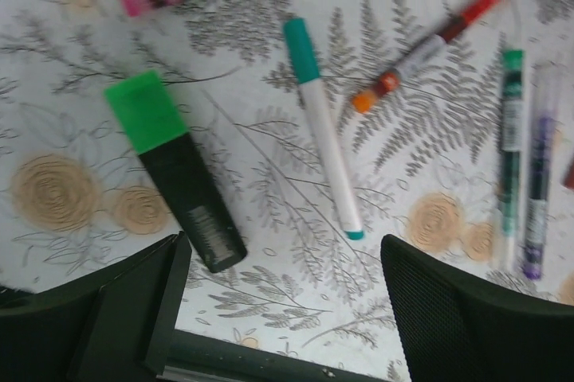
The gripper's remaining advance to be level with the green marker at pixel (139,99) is two inches.
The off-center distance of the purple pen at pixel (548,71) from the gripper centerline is six inches to the right.
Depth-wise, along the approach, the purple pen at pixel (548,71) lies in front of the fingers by four inches.
